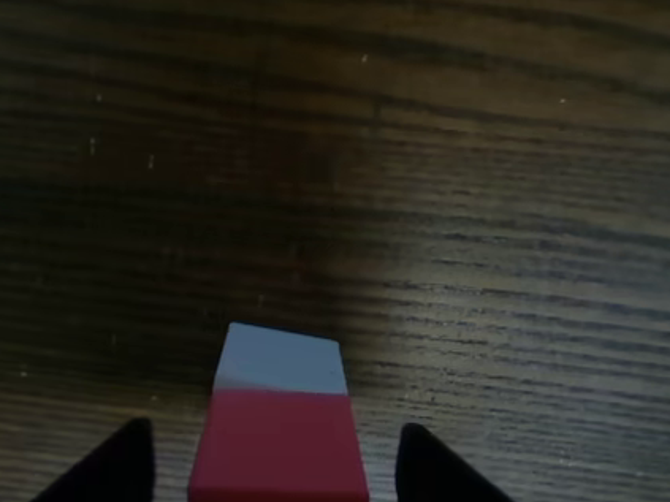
Query: Can you see whether point (x=661, y=398) or the red cube at pixel (x=279, y=477) is farther from the camera?
A. point (x=661, y=398) B. the red cube at pixel (x=279, y=477)
Result: A. point (x=661, y=398)
Query: Can you tell how far point (x=176, y=442) is from the camera?
A. 249 mm B. 125 mm
Result: B. 125 mm
Query: What's the camera's distance to point (x=596, y=395)?
A. 51 mm B. 32 mm C. 82 mm D. 132 mm
Result: D. 132 mm
Query: If you measured straight from point (x=580, y=260) to point (x=358, y=315) with a ruler, what would you get?
A. 51 mm B. 29 mm
Result: A. 51 mm
Query: Give me the depth of point (x=358, y=315).
A. 194 mm B. 121 mm C. 76 mm D. 311 mm
Result: B. 121 mm
Query: Could you estimate how far point (x=323, y=32) is from the camera?
A. 181 mm B. 310 mm C. 532 mm D. 106 mm
Result: D. 106 mm
